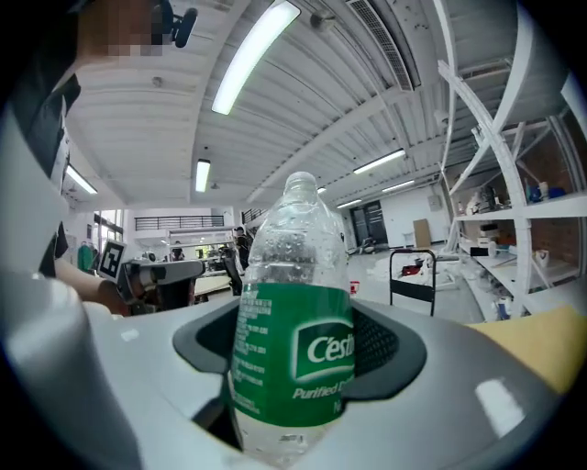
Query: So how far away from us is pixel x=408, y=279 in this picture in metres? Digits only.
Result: 1.94
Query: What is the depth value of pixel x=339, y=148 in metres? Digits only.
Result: 2.56
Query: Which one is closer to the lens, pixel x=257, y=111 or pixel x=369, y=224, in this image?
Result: pixel x=257, y=111
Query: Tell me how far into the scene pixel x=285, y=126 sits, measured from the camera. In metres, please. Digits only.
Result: 1.83
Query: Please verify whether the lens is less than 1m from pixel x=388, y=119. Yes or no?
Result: No.
